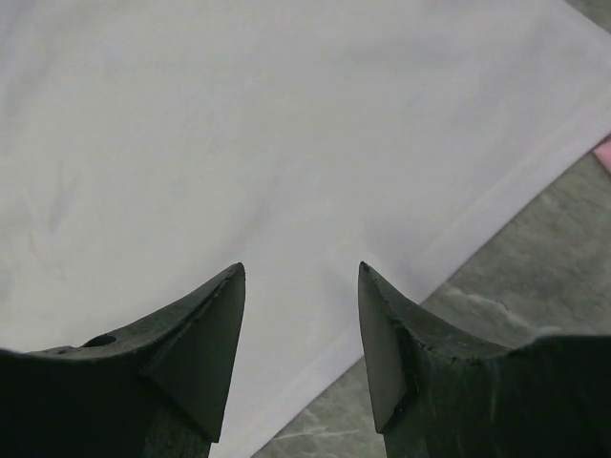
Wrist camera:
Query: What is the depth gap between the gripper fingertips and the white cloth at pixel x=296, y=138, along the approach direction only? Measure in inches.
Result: 3.9 in
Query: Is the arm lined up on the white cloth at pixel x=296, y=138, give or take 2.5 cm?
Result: yes
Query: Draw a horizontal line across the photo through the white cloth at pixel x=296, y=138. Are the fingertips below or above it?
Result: below
